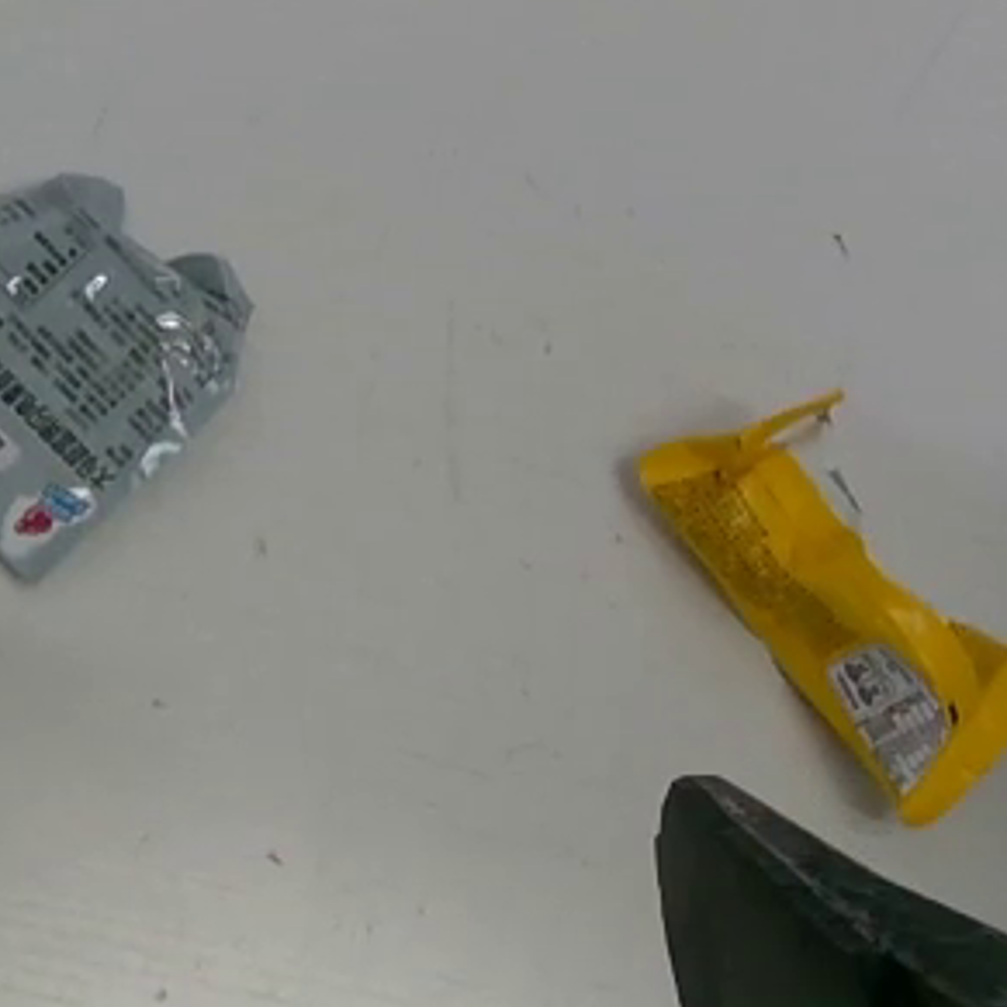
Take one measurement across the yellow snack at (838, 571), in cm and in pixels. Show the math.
Actual size ≈ 12.3 cm
Opposite edges: (734, 433), (988, 769)
Apparent size = √((988 − 734)² + (769 − 433)²) = 421 px
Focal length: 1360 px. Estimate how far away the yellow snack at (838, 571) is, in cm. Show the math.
Depth = focal length × actual size ÷ apparent size = 1360 × 12.3 ÷ 421 = 39.7 cm
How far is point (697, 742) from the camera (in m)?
0.390
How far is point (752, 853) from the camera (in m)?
0.118
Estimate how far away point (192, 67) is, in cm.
39.6
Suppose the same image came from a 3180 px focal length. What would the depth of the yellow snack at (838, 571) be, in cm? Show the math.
Depth = focal length × actual size ÷ apparent size = 3180 × 12.3 ÷ 421 = 92.9 cm
